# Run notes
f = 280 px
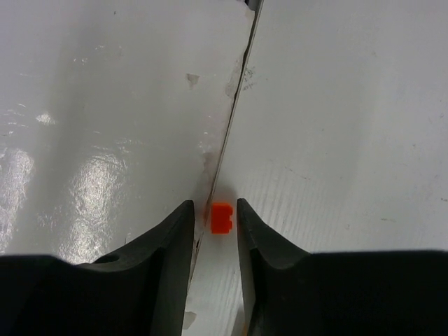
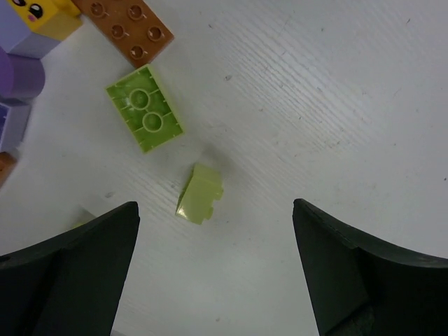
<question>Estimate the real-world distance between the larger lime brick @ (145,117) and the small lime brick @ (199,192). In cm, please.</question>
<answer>6.0 cm</answer>
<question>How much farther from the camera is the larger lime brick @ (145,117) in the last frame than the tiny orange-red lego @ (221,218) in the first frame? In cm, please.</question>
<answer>2.5 cm</answer>
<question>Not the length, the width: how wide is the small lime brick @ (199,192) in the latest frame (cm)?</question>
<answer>2.2 cm</answer>
